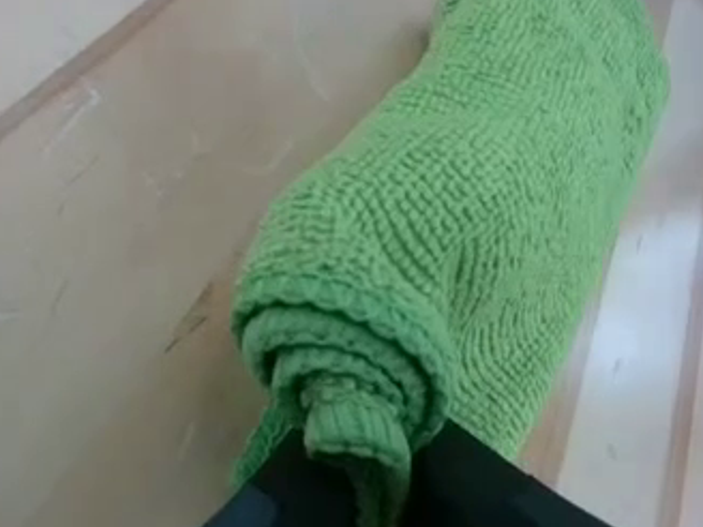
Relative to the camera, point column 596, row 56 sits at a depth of 6.9 inches.
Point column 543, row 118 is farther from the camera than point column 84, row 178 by 1.3 inches.
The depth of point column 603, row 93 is 6.7 inches.
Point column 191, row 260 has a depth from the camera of 4.7 inches.
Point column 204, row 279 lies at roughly 4.7 inches from the camera.
